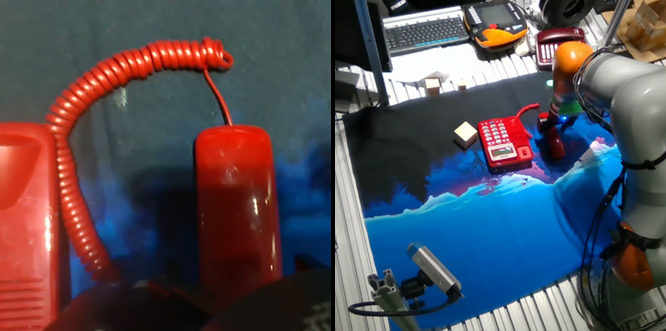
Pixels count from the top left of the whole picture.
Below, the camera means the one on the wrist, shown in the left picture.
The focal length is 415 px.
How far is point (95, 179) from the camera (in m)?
0.259
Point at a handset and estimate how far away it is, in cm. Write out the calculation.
Pixel: (235, 212)
Edges: (199, 218), (278, 215)
Size in pixels = sqrt((278 - 199)^2 + (218 - 215)^2) = 79 px
True size ≈ 4.6 cm
Depth = focal length * true size / size in pixels = 415 * 4.6 / 79 = 24.2 cm
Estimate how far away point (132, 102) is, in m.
0.257
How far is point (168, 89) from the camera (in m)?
0.259
